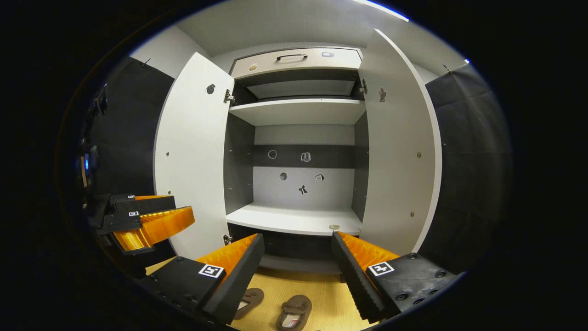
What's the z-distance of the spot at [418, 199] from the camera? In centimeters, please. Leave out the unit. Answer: 15.8
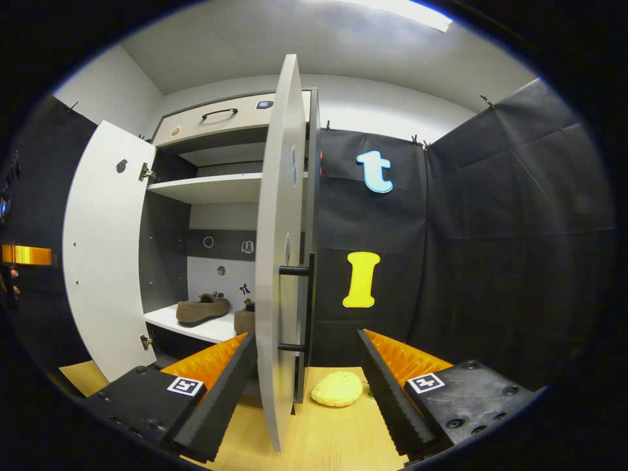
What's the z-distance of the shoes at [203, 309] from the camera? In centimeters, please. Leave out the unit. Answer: 51.6
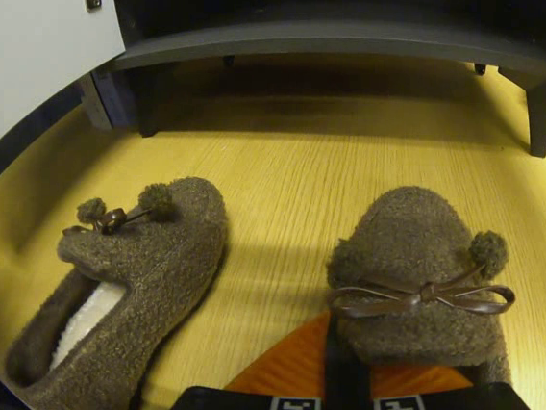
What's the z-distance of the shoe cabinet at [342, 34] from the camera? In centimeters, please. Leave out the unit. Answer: 19.8
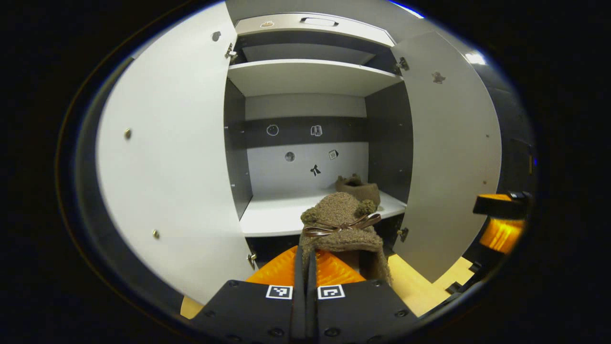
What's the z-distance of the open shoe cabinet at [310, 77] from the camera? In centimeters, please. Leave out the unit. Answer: 36.4
